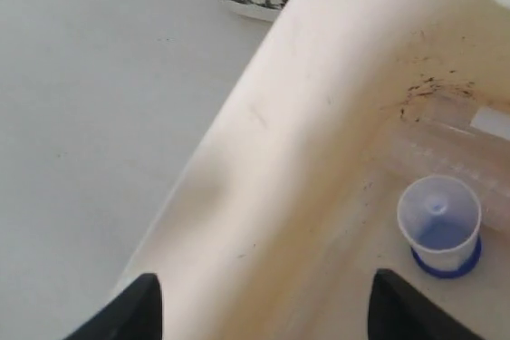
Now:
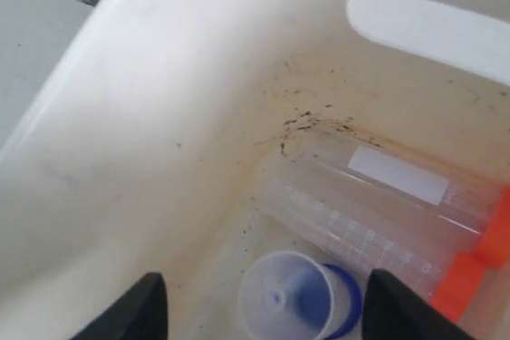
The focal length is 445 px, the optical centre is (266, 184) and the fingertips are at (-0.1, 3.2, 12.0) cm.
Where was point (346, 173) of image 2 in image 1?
[467, 132]
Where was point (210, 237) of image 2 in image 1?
[336, 191]
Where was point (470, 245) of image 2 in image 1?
out of view
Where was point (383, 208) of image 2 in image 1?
[505, 161]
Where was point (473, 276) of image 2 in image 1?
out of view
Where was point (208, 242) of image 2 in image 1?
[334, 196]
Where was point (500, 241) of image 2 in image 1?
out of view
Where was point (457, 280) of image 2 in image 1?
out of view
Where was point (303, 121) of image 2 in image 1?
[426, 87]
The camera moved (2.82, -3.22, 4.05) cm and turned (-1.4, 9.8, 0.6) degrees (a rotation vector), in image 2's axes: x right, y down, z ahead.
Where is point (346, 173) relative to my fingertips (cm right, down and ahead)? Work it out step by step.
Match in image 1: (467, 132)
Lens distortion: small
Without the rotation = (467, 132) rotated by (1.4, -9.8, -0.6) degrees = (381, 123)
Shift in y = 123 - 173 = -50 px
Pixels from centre = 123 - 184 = -61 px
Depth = (focal length * move down - pixels from centre * move ahead) / shift = (445 * (-3.22) - (-61) * 4.05) / (-50) = (-1432.9 - (-247.05)) / (-50) = -1185.85 / (-50) = 23.7 cm
Right of the camera = (x - centre x) * depth / focal length = (346 - 266) * 23.7 / 445 = 4.3 cm
Down from the camera = (y - centre y) * depth / focal length = (173 - 184) * 23.7 / 445 = -0.6 cm
Offset = (right, down, depth) - fingertips = (4.3, -0.6, 23.7) - (-0.1, 3.2, 12.0) = (4.4, -3.8, 11.7) cm
Between the fingers? no
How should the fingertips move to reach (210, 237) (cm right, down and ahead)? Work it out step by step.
Match in image 1: (336, 191)
Lens distortion: small
Without the rotation = (336, 191) rotated by (1.4, -9.8, -0.6) degrees = (259, 180)
Shift in y = 180 - 237 = -57 px
Pixels from centre = 180 - 184 = -4 px
Depth = (focal length * move down - pixels from centre * move ahead) / shift = (445 * (-3.22) - (-4) * 4.05) / (-57) = (-1432.9 - (-16.2)) / (-57) = -1416.7 / (-57) = 24.9 cm
Right of the camera = (x - centre x) * depth / focal length = (210 - 266) * 24.9 / 445 = -3.1 cm
Down from the camera = (y - centre y) * depth / focal length = (237 - 184) * 24.9 / 445 = 3.0 cm
Offset = (right, down, depth) - fingertips = (-3.1, 3.0, 24.9) - (-0.1, 3.2, 12.0) = (-3.0, -0.2, 12.9) cm
Between the fingers? no
